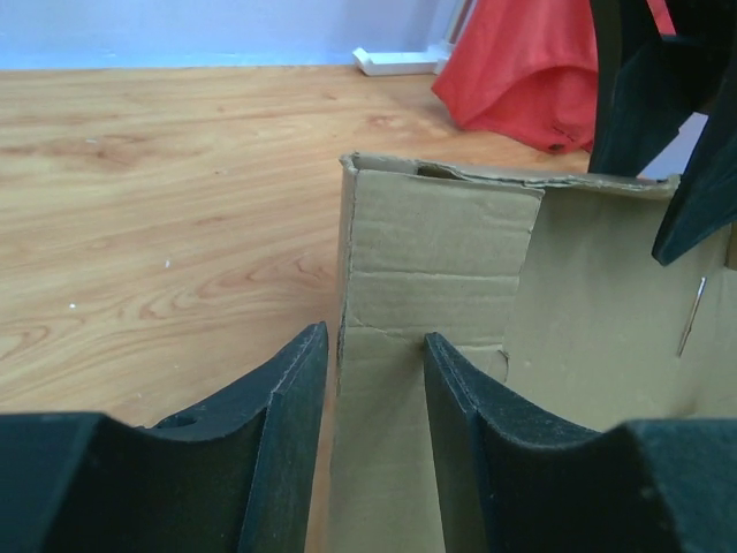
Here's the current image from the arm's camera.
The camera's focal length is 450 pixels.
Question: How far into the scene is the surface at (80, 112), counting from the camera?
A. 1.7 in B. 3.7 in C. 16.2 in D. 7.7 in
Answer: C

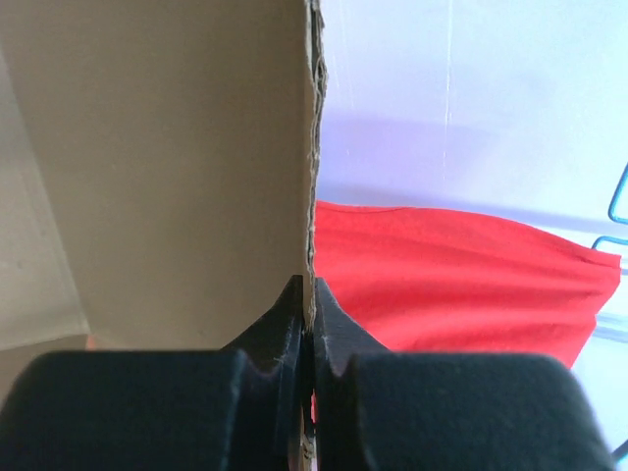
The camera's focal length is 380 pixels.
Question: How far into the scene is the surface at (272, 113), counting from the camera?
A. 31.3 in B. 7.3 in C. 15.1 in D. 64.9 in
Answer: B

